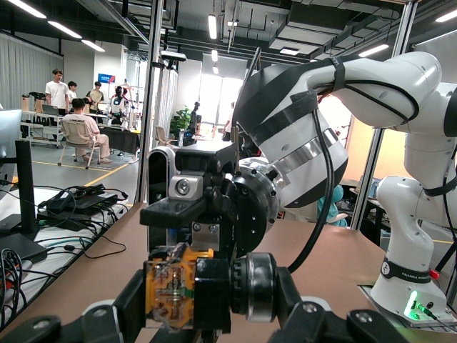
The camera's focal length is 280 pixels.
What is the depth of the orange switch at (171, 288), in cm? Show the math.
True span ≈ 3.8 cm
Edge pixels: (162, 322), (184, 243)
Span in pixels = √((184 - 162)² + (322 - 243)²) = 82 px
Depth = focal length × true span / span in pixels = 280 × 3.8 / 82 = 13.0 cm
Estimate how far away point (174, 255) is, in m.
0.139
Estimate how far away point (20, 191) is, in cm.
100.2
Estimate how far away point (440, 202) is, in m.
0.723
